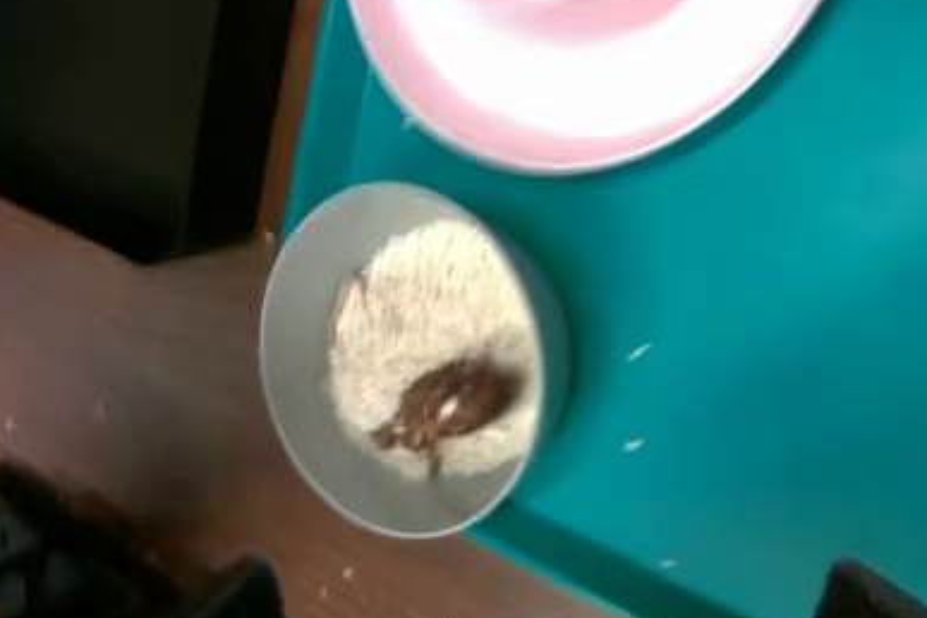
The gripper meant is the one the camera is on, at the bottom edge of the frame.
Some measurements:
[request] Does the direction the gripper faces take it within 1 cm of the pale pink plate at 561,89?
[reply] no
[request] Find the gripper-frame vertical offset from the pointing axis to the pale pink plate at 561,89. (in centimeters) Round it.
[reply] In the gripper's frame, the vertical correction needed to align with the pale pink plate at 561,89 is 3 cm up.
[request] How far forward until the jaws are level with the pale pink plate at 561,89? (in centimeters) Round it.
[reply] The approach depth from the fingertips to the pale pink plate at 561,89 is about 20 cm.
